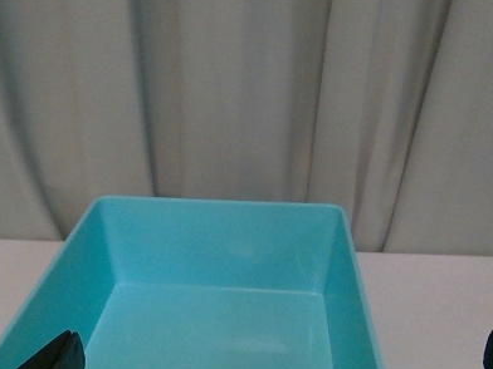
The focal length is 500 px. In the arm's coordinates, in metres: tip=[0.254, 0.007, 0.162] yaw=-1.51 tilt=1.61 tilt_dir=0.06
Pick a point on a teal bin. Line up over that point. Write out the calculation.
Teal bin: pixel (220, 205)
Where the gripper would land: below the picture
Gap right in the picture ≈ -0.015 m
Gap up in the picture ≈ 0.352 m
Picture right, in the arm's axes = (cos(yaw), sin(yaw)) = (cos(-1.51), sin(-1.51)) = (0.061, -0.998)
Picture up, in the arm's axes = (-sin(yaw), cos(yaw)) = (0.998, 0.061)
Move = gap right × picture right + gap up × picture up = -0.015 × (0.061, -0.998) + 0.352 × (0.998, 0.061) = (0.350, 0.036) m
Target = tip + move = (0.254, 0.007) + (0.350, 0.036) = (0.604, 0.043) m
Distance to move = √(0.350² + 0.036²) = 0.352 m
Lined up already (within 0.02 m)? 0.352 ≥ 0.02, so no
